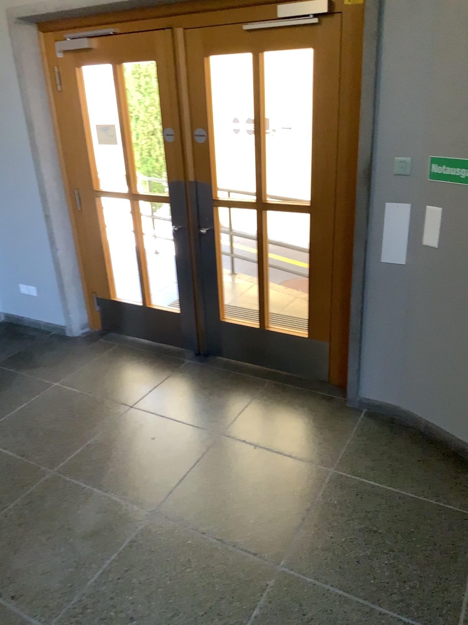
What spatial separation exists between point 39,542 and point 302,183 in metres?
2.42

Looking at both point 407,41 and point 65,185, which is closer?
point 407,41

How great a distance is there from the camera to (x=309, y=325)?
3.51 meters

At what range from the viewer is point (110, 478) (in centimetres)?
281

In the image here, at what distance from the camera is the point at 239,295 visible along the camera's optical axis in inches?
187

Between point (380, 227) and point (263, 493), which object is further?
point (380, 227)

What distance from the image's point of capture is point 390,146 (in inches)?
105

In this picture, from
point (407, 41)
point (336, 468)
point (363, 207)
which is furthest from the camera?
point (363, 207)

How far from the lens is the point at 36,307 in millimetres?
4629

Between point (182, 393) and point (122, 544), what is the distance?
1.27 metres

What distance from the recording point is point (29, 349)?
4.29 meters

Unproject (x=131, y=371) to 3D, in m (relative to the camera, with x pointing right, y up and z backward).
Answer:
(-0.76, -0.49, -3.87)

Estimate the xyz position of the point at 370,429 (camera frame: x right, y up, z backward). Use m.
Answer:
(0.82, -0.73, -3.08)

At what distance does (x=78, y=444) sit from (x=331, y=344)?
67.3 inches

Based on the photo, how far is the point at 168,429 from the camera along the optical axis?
318 centimetres

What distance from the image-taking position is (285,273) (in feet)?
11.5

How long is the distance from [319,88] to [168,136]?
3.60 feet

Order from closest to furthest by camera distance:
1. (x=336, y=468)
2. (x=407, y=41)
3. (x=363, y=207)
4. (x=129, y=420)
(x=407, y=41)
(x=336, y=468)
(x=363, y=207)
(x=129, y=420)

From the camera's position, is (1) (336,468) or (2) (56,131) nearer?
(1) (336,468)

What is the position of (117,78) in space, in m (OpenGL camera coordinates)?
(-0.79, 1.54, -3.53)

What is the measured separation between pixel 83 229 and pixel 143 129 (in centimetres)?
107

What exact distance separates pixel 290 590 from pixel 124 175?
9.51ft

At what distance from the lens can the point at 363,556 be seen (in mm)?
2268
